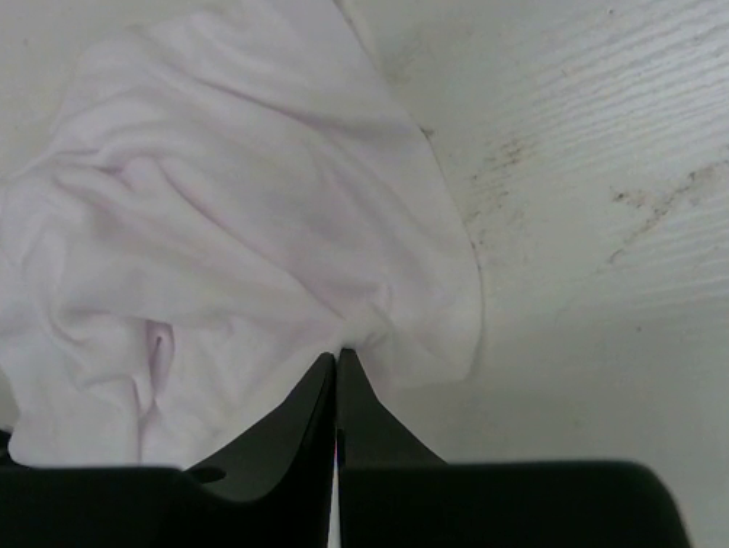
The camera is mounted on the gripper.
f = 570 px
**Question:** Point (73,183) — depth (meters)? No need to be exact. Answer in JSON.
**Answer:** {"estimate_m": 0.23}

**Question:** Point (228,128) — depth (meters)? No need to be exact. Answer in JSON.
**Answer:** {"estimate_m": 0.22}

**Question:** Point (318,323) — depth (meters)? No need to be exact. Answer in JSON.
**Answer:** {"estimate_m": 0.21}

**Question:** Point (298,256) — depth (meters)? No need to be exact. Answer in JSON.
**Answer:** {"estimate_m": 0.21}

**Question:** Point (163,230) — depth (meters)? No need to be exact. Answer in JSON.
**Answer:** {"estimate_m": 0.22}

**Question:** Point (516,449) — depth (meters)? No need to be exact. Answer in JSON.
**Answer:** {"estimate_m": 0.20}

